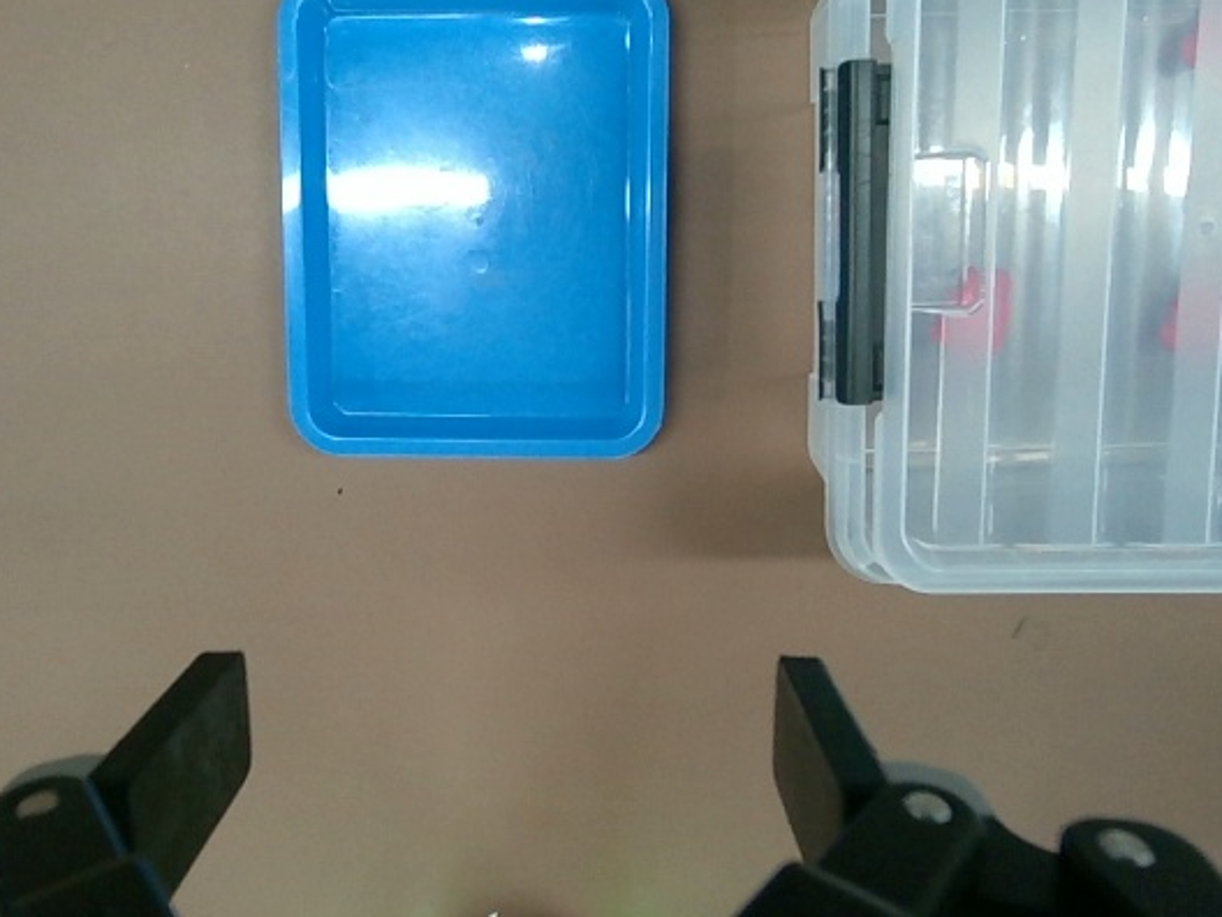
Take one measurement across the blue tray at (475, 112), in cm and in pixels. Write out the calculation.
Real size ≈ 26.1 cm
Edge pixels: (285, 211), (665, 211)
Size in the image = 665 - 285 = 380 px
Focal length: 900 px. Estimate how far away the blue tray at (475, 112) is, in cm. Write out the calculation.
Depth = focal length * real size / size in the image = 900 * 26.1 / 380 = 61.8 cm
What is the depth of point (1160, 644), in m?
0.66
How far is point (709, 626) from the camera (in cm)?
67.0
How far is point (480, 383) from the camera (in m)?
0.65
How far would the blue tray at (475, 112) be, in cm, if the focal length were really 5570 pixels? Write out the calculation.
Depth = focal length * real size / size in the image = 5570 * 26.1 / 380 = 382.6 cm
